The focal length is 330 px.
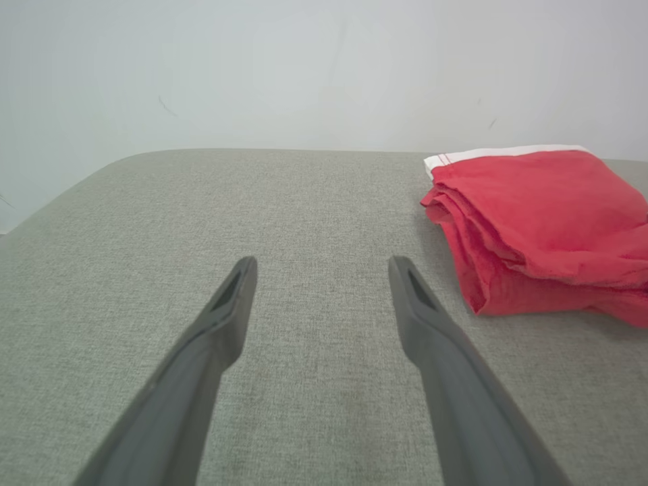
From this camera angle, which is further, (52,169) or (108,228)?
(52,169)

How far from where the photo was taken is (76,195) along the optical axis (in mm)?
358

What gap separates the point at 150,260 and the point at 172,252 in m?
0.02

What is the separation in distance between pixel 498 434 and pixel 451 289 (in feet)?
0.55

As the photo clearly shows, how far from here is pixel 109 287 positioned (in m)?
0.22

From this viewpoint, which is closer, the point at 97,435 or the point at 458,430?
the point at 458,430

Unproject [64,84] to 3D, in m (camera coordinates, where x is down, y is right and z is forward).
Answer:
(-0.291, -0.475, 0.583)

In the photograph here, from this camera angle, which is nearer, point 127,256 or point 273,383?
point 273,383

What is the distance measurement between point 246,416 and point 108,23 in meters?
0.67

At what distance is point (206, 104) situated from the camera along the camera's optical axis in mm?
593

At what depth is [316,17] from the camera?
0.52m

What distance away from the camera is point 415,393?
0.542 feet

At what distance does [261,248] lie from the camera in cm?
24.9

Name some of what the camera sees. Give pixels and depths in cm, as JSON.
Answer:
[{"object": "garment", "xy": [562, 229], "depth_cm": 19.3}]

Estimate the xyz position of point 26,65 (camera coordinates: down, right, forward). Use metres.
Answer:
(-0.323, -0.537, 0.567)

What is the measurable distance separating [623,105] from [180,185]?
72.2cm

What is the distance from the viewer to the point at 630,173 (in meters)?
0.37

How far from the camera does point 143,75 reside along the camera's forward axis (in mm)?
571
